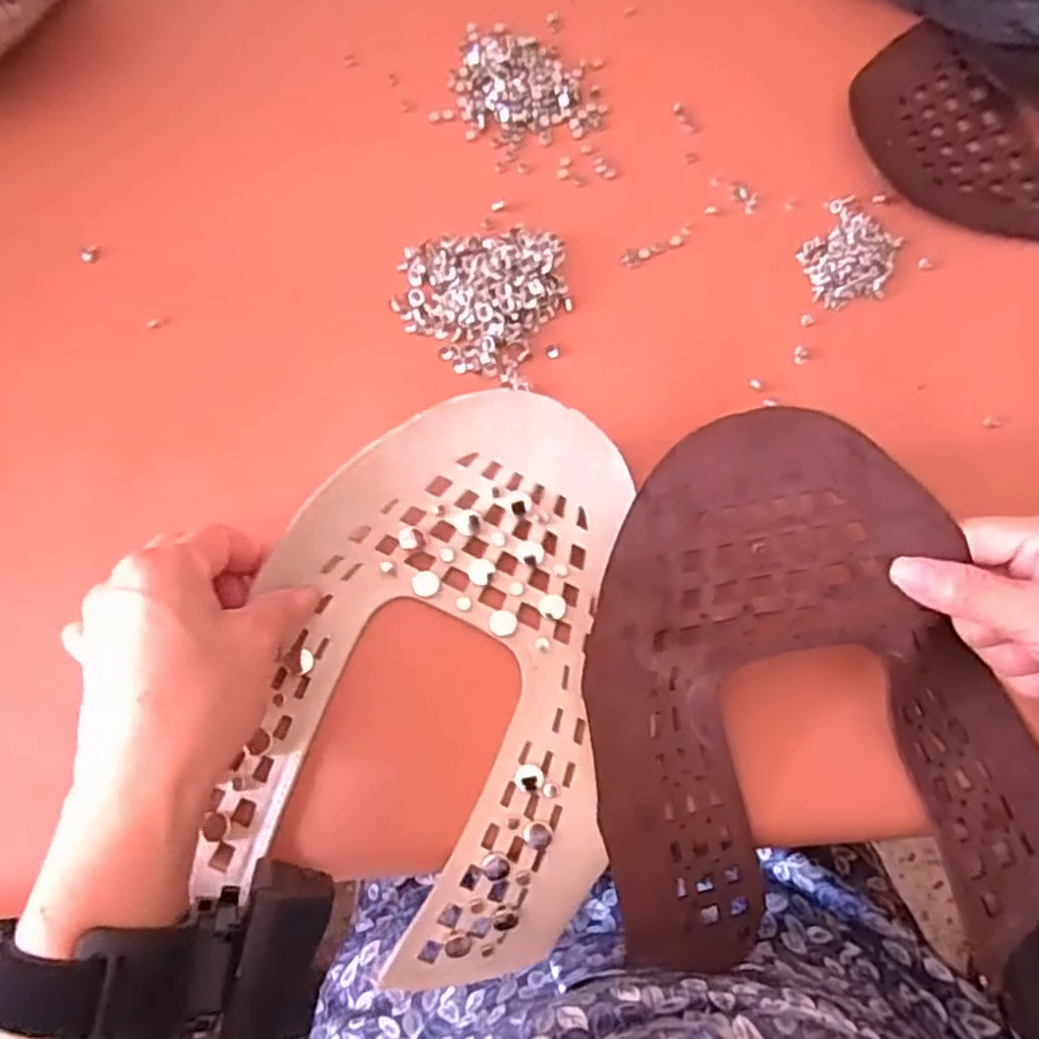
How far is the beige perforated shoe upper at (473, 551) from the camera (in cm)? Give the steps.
Opposite edges: (525, 392), (393, 992)
Real size: about 26.2 cm
Size in the image = sqrt((525 - 393)^2 + (992 - 392)^2) = 614 px
Focal length: about 750 px
Depth = focal length * real size / size in the image = 750 * 26.2 / 614 = 32.0 cm
